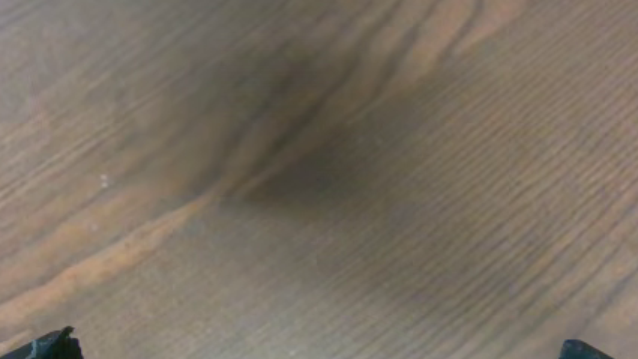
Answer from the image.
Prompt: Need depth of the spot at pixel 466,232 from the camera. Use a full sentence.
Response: The depth of the spot at pixel 466,232 is 26.6 centimeters.

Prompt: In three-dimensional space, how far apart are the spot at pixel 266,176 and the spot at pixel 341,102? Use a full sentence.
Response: The vector from the spot at pixel 266,176 to the spot at pixel 341,102 has a length of 6.3 centimeters.

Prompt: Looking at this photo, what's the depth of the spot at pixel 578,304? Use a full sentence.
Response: The spot at pixel 578,304 has a depth from the camera of 25.1 centimeters.

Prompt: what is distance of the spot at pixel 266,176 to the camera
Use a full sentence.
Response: As far as I can tell, the spot at pixel 266,176 is 28.5 centimeters from the camera.

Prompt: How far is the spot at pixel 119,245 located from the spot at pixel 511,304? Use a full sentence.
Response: Measured in 3D, the distance from the spot at pixel 119,245 to the spot at pixel 511,304 is 22.0 centimeters.

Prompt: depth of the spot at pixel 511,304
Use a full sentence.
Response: In this image, the depth of the spot at pixel 511,304 is roughly 25.4 centimeters.

